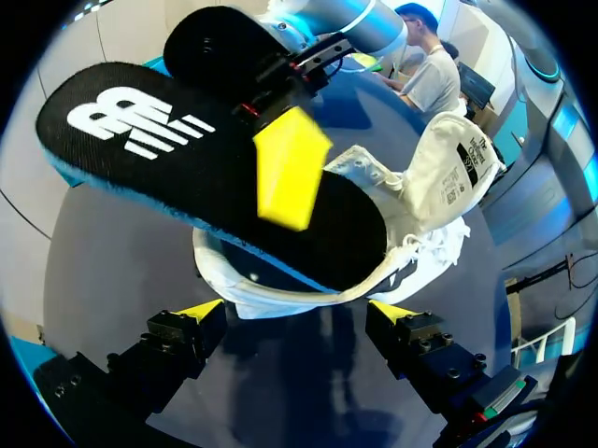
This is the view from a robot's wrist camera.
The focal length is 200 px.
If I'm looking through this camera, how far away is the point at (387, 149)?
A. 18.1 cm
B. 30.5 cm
B
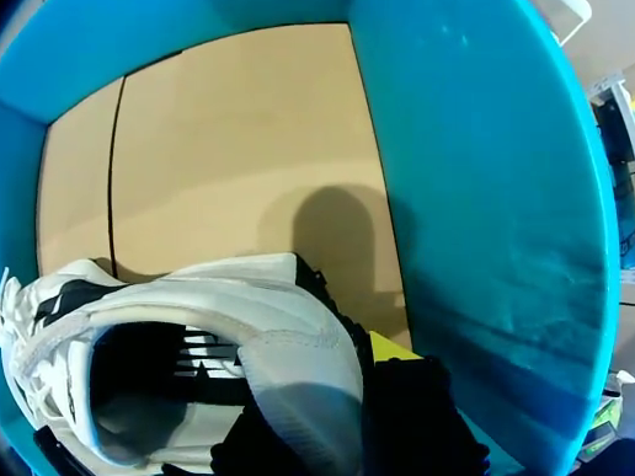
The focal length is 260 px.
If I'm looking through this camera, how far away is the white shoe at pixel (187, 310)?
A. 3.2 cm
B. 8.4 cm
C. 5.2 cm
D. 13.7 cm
B
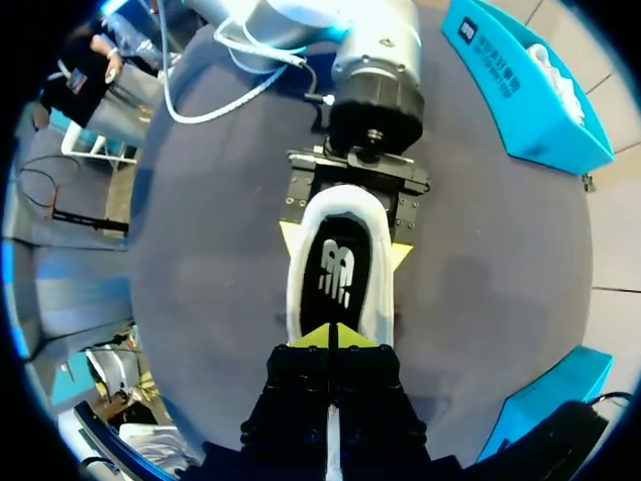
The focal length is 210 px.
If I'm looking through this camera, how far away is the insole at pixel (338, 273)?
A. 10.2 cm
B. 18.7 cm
B
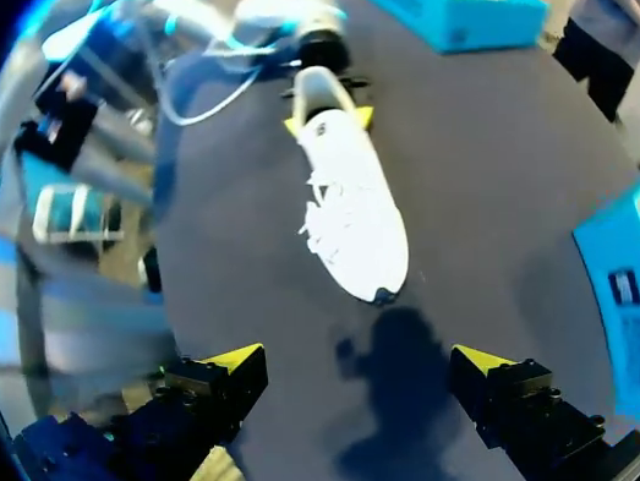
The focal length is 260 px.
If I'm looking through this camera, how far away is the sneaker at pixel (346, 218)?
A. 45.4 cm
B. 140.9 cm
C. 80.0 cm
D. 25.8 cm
D
